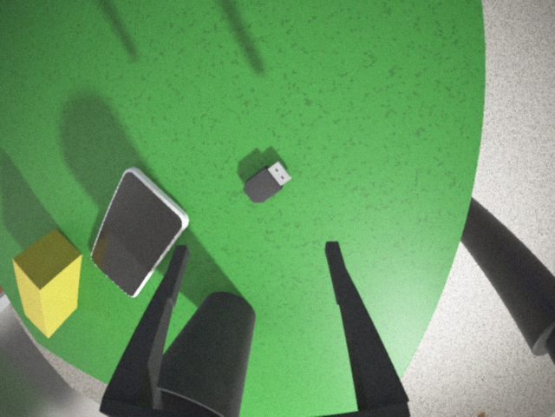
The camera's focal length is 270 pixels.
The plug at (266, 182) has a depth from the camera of 6.9 in.
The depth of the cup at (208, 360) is 6.3 in.
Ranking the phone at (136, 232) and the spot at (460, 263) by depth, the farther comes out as the spot at (460, 263).
